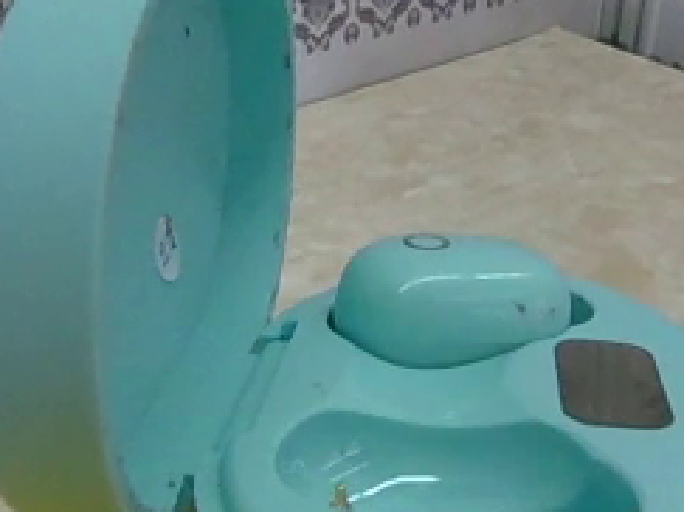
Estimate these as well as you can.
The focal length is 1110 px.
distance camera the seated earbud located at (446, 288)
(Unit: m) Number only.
0.09
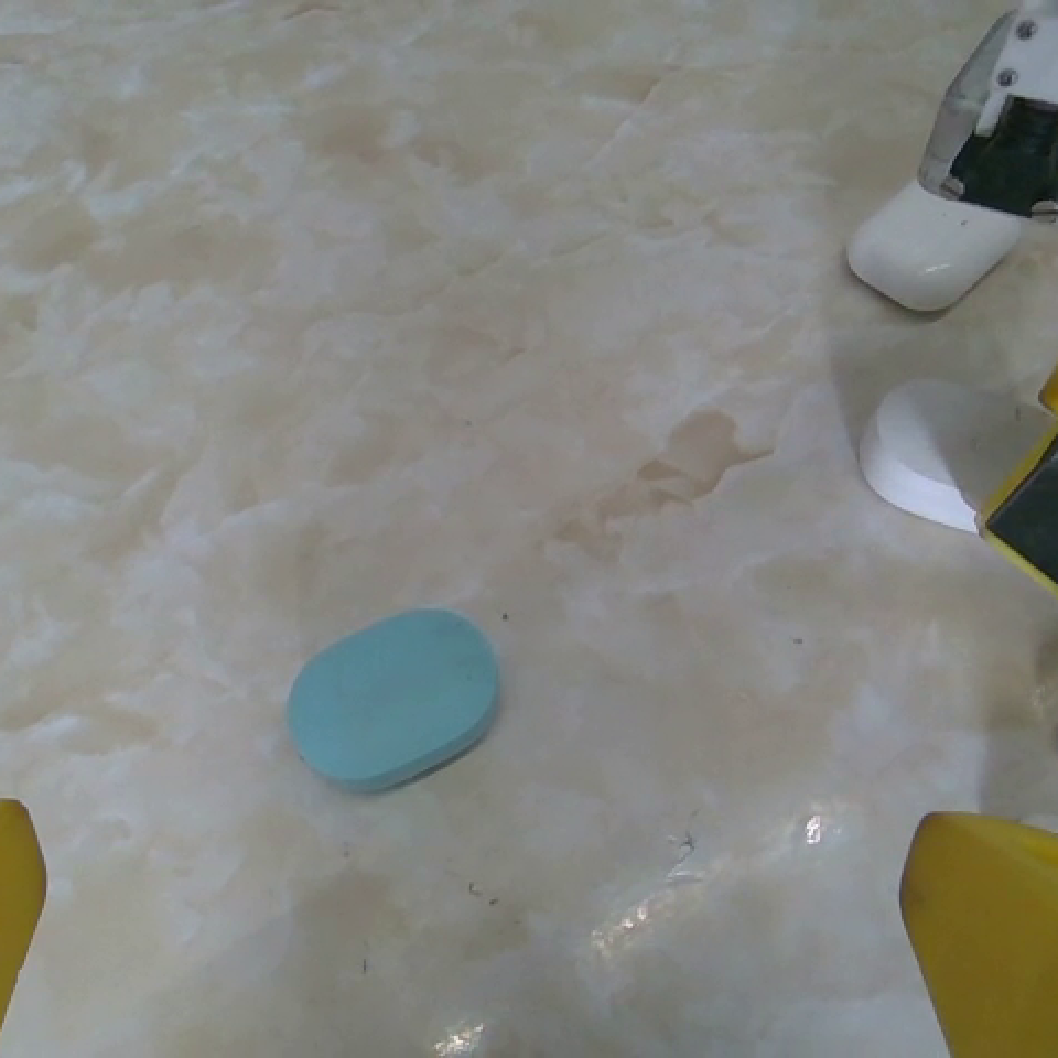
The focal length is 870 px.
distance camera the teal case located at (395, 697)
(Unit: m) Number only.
0.24
